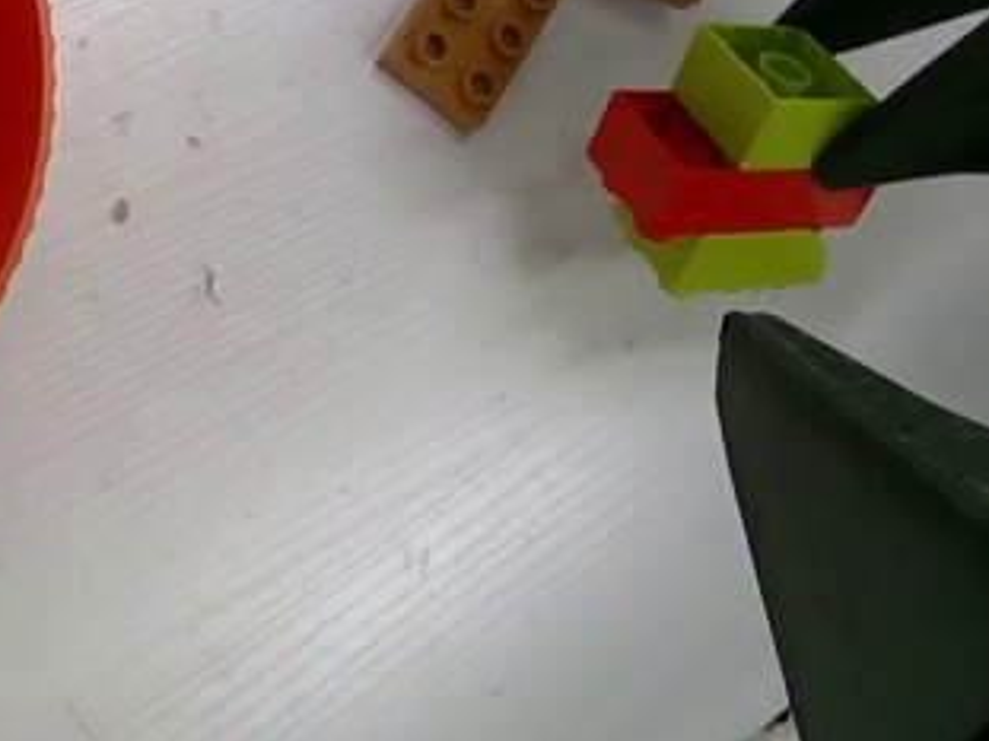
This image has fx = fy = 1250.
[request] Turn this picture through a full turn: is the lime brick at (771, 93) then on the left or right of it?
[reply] right
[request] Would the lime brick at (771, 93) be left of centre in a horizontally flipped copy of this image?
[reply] yes
